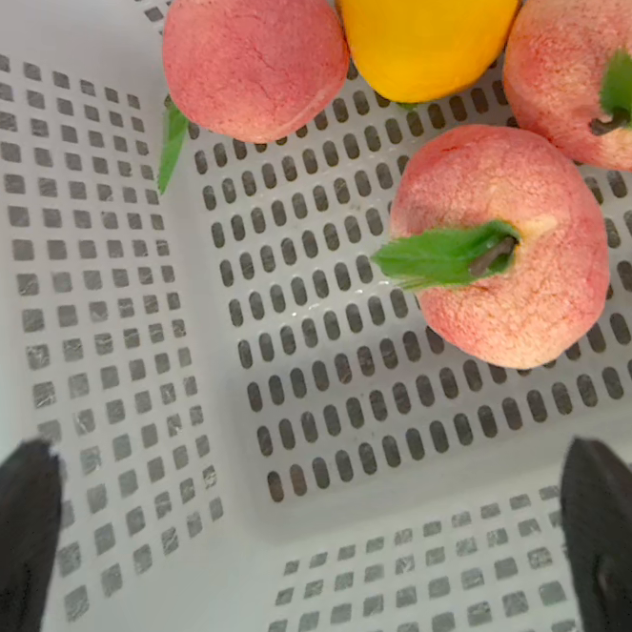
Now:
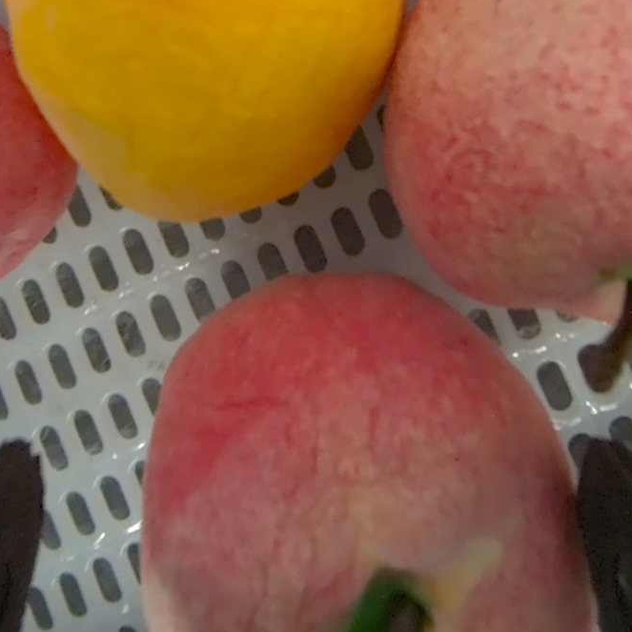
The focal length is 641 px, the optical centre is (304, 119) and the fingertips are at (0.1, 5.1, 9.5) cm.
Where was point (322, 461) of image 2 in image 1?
[480, 166]
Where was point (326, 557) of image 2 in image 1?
[477, 200]
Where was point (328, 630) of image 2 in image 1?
[476, 227]
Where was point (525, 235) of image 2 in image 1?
[567, 70]
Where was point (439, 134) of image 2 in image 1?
[534, 36]
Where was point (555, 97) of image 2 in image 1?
[580, 14]
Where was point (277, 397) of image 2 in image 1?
[464, 146]
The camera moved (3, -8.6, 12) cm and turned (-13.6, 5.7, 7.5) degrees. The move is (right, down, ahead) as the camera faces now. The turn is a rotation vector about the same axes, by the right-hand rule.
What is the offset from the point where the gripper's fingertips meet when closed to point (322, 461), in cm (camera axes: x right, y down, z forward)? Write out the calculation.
In image 1: (480, 166)
Lens distortion: small
Corrected for the turn = (480, 166) rotated by (13.6, -5.7, -7.5) degrees = (410, -5)
Disparity in y = -5 - 461 = -466 px
Pixels from centre = -5 - 119 = -124 px
Depth = (focal length · move down - pixels from centre · move ahead) / disparity = (641 · (-8.6) - (-124) · 12) / (-466) = (-5512.6 - (-1488)) / (-466) = -4024.6 / (-466) = 8.6 cm
Right of the camera ≈ 0.2 cm
Down from the camera ≈ 4.3 cm
Offset = (right, down, depth) - fingertips = (0.2, 4.3, 8.6) - (0.1, 5.1, 9.5) = (0.1, -0.8, -0.9) cm
Would the fingertips close on that exact spot? maybe
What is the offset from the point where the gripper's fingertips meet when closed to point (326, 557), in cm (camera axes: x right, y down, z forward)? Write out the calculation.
In image 1: (477, 200)
Lens distortion: small
Corrected for the turn = (477, 200) rotated by (13.6, -5.7, -7.5) degrees = (409, 29)
Disparity in y = 29 - 557 = -528 px
Pixels from centre = 29 - 119 = -90 px
Depth = (focal length · move down - pixels from centre · move ahead) / disparity = (641 · (-8.6) - (-90) · 12) / (-528) = (-5512.6 - (-1080)) / (-528) = -4432.6 / (-528) = 8.4 cm
Right of the camera ≈ 0.3 cm
Down from the camera ≈ 5.3 cm
Offset = (right, down, depth) - fingertips = (0.3, 5.3, 8.4) - (0.1, 5.1, 9.5) = (0.2, 0.2, -1.1) cm
Would the fingertips close on that exact spot? yes
